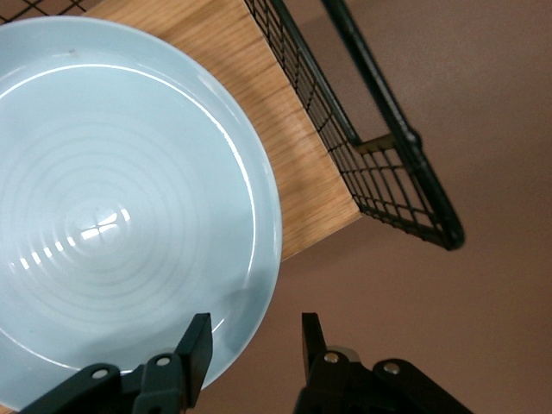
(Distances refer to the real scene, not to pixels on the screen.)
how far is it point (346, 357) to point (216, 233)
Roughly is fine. 8cm
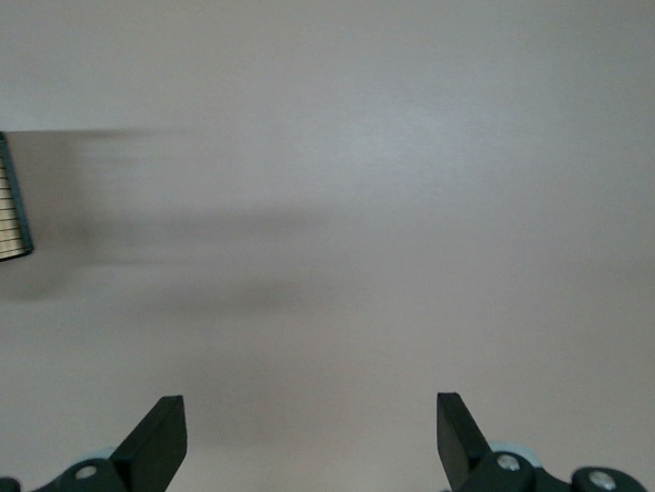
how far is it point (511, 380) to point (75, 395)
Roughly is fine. 61cm
